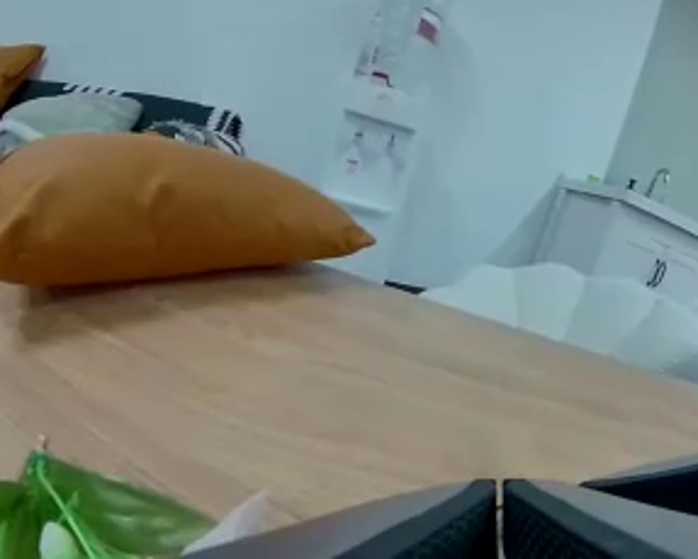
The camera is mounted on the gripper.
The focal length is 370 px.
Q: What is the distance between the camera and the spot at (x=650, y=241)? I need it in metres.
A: 1.106 metres
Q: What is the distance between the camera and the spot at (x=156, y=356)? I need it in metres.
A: 0.248 metres
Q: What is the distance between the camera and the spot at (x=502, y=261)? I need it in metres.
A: 1.648 metres
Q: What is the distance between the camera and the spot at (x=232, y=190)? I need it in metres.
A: 0.337 metres
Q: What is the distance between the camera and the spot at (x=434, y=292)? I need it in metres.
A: 1.006 metres
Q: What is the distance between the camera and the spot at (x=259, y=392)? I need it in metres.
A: 0.231 metres
